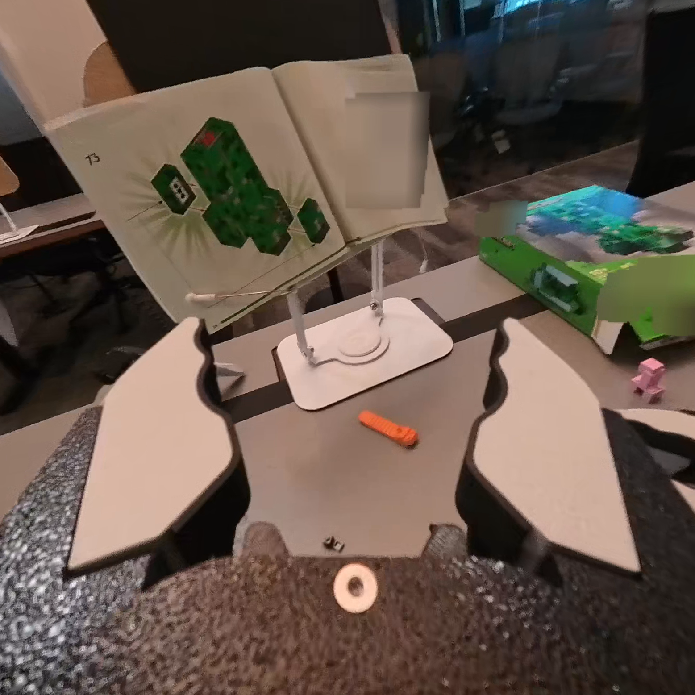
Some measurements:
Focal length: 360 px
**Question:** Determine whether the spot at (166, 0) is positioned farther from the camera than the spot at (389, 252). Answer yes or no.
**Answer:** no

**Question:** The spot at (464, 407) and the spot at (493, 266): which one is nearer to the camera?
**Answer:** spot at (464, 407)

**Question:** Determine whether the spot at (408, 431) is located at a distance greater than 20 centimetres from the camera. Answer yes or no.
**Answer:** yes

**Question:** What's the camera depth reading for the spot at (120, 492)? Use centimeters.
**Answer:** 6.7

